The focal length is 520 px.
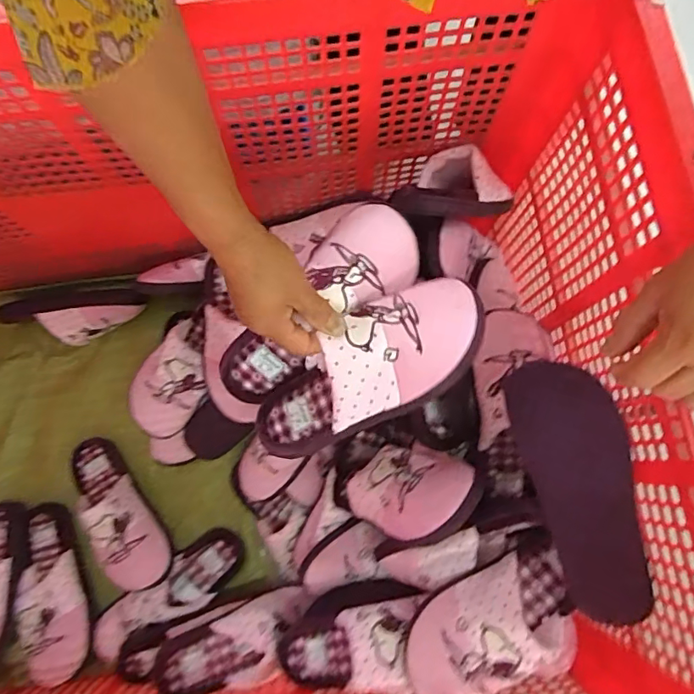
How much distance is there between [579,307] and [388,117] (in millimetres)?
289

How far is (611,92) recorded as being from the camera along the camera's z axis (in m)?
0.445

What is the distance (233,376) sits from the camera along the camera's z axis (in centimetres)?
54.1

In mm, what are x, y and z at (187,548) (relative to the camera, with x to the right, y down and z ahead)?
(-242, 305, 786)

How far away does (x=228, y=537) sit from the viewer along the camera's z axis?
2.613 feet

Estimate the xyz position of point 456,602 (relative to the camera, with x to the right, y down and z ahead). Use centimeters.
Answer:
(11.3, 26.5, 53.7)

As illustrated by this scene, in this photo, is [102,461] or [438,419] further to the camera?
[102,461]

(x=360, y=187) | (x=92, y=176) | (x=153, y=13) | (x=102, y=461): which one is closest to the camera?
(x=153, y=13)

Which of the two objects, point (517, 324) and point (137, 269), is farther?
point (137, 269)

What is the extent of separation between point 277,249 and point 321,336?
0.088 m

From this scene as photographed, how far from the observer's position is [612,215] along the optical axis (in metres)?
0.465

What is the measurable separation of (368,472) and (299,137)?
38.4 cm

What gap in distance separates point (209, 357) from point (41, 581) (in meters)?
0.422

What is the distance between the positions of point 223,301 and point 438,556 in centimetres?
43.8

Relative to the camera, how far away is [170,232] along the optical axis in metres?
0.741

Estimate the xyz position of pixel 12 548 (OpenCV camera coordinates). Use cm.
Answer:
(-48.8, 29.4, 75.7)

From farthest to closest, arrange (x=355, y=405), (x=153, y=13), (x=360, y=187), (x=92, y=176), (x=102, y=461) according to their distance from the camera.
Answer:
1. (x=102, y=461)
2. (x=360, y=187)
3. (x=92, y=176)
4. (x=355, y=405)
5. (x=153, y=13)

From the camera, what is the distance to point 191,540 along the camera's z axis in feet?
2.605

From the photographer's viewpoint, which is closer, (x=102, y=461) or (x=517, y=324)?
(x=517, y=324)

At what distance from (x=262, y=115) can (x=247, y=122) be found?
18 millimetres

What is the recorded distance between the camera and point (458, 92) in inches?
21.47

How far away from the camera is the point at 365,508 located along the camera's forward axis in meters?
0.595

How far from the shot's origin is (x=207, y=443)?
0.779m
